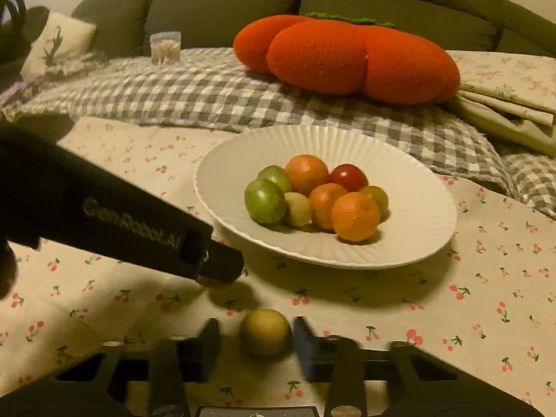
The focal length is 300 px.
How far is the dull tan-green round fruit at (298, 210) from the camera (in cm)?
21.4
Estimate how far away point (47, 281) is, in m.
0.195
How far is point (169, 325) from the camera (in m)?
0.174
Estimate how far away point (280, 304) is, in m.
0.185
